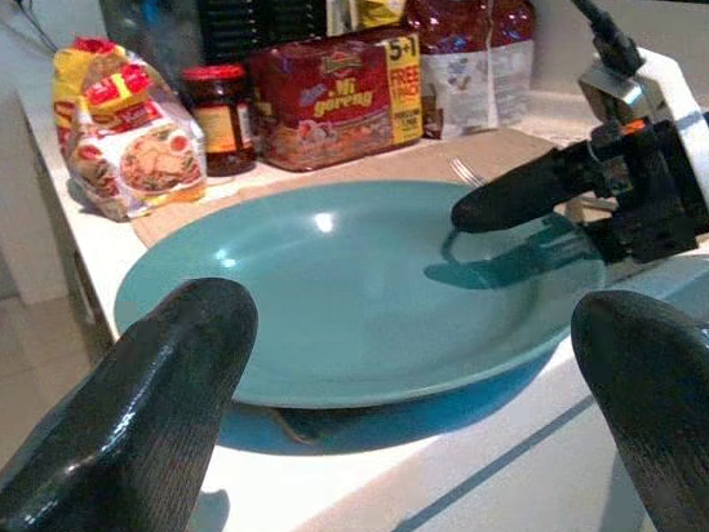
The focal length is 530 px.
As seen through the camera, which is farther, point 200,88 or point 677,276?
point 200,88

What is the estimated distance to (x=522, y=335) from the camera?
0.23 meters

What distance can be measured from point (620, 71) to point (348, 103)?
315 mm

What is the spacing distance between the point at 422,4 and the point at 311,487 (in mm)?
533

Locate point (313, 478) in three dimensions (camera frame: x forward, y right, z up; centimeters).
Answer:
(18.5, -1.4, -7.4)

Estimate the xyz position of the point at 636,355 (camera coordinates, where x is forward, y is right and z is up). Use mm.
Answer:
(81, 44, -14)

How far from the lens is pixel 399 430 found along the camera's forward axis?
0.20 m

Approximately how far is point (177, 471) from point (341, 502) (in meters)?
0.12

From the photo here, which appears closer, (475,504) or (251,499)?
(251,499)

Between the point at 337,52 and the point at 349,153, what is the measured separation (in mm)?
97

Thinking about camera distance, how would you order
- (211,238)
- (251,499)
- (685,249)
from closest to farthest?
(251,499), (685,249), (211,238)

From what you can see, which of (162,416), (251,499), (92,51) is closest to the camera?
(162,416)

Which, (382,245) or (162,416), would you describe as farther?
(382,245)

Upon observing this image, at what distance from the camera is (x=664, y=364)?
0.07 m

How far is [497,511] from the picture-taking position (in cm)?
28.0

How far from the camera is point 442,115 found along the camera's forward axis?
0.58 metres

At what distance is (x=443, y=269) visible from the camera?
0.966 feet

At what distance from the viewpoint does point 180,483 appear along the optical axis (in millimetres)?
74

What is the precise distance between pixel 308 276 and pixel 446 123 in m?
0.35

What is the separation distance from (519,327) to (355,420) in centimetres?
8.5

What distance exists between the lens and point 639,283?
276 mm

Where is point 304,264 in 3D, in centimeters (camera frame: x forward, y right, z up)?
(31.3, -3.0, 0.1)

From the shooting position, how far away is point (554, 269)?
25.8cm
